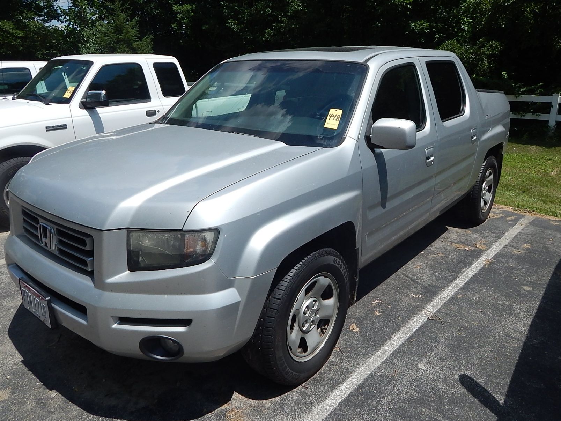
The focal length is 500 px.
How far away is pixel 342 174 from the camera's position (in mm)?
3027

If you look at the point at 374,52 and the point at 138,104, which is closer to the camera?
the point at 374,52

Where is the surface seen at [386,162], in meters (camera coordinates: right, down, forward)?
(0.72, -0.33, 3.43)

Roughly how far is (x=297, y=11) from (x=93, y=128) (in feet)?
43.4

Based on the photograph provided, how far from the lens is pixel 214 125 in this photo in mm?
3646

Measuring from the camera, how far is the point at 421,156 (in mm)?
3865

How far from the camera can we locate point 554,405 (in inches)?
116

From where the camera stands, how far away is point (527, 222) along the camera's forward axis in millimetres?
6151

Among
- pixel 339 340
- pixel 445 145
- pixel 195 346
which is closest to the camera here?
pixel 195 346

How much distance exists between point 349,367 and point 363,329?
1.64 ft

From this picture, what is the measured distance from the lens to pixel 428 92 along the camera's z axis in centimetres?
416

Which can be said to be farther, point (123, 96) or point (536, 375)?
point (123, 96)

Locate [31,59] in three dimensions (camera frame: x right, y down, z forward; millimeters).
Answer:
(-8300, -5042, 16587)

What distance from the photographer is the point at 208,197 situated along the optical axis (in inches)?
96.6

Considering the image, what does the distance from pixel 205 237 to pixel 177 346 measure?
1.87ft

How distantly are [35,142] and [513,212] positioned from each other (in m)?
5.94

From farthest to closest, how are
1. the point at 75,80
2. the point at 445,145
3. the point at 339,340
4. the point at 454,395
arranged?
the point at 75,80
the point at 445,145
the point at 339,340
the point at 454,395

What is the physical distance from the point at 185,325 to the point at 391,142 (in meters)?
1.65

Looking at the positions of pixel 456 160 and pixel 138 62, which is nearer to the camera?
pixel 456 160

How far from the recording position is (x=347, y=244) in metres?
3.23

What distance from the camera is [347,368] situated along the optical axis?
3.24 metres

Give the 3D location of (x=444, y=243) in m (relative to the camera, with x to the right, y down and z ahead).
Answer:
(1.75, 0.35, 5.38)

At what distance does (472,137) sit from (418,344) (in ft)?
7.57
